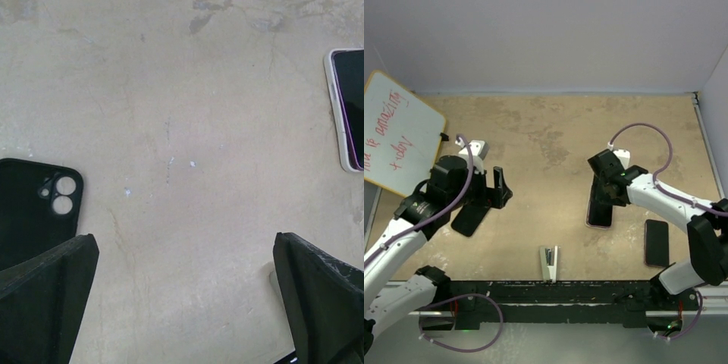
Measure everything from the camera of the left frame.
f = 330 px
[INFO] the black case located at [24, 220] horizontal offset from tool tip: Left by 15 centimetres.
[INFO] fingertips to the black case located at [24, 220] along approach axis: 8 centimetres.
